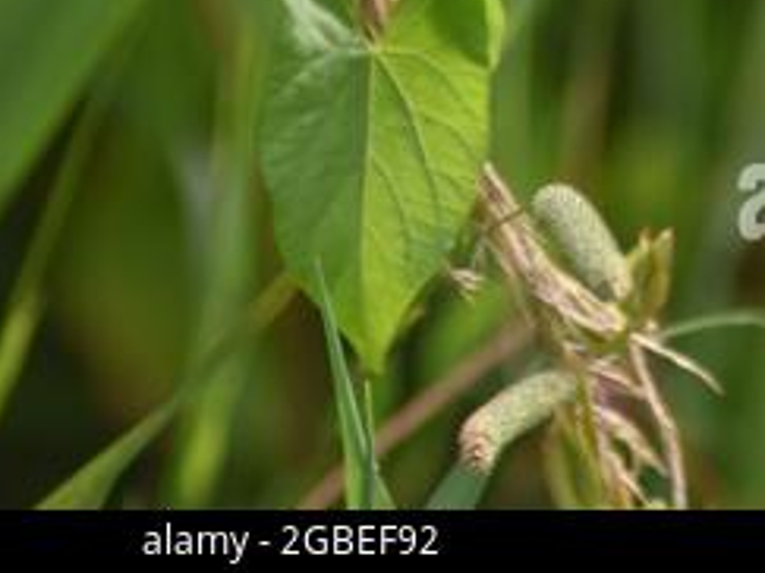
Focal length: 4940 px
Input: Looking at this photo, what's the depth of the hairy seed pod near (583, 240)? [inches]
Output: ~28.9 in.
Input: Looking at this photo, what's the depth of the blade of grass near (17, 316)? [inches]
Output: ~33.3 in.
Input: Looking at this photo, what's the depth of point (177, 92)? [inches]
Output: ~41.8 in.
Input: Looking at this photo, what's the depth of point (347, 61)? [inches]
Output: ~28.6 in.
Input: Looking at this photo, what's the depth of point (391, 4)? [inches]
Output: ~29.1 in.
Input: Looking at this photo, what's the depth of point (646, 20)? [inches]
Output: ~45.4 in.
